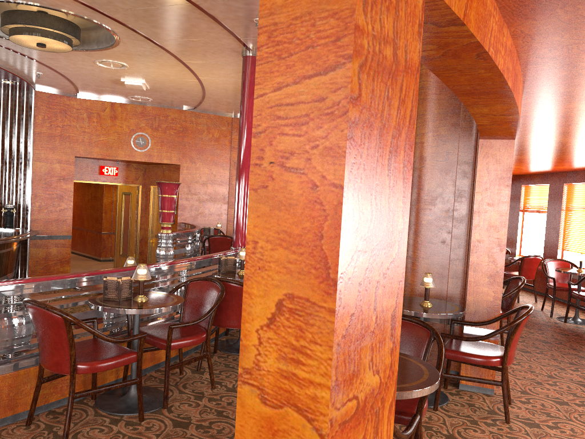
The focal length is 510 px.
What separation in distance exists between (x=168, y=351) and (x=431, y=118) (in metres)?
2.95

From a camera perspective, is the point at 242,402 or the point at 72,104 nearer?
the point at 242,402

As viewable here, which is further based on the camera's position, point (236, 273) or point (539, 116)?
point (236, 273)

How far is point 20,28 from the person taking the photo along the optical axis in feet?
17.6

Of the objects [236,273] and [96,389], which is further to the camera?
[236,273]

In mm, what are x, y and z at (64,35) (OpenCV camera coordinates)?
(-2500, -2094, 5563)

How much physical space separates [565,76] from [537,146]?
3.18 metres

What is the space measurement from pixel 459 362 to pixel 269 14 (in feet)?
11.8

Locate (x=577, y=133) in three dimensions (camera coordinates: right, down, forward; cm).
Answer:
(265, -86, 470)

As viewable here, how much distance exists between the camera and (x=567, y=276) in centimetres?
778

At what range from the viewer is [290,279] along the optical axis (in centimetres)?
114

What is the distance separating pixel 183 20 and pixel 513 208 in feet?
25.8

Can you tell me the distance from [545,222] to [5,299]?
9.16m

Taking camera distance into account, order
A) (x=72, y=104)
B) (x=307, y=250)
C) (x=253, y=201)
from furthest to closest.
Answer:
(x=72, y=104) → (x=253, y=201) → (x=307, y=250)

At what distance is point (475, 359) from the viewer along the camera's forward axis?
3.60m

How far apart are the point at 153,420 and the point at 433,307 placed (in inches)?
84.6

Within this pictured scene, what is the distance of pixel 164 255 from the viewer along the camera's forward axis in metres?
7.46

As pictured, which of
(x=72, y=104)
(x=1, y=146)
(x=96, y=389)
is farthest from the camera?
(x=72, y=104)

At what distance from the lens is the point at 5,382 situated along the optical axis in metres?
3.07

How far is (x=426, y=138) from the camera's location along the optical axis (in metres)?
4.54

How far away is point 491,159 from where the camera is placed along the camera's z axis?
405 centimetres

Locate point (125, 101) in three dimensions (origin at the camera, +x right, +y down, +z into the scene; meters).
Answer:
(-3.26, -2.45, 9.93)

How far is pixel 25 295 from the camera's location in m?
4.13
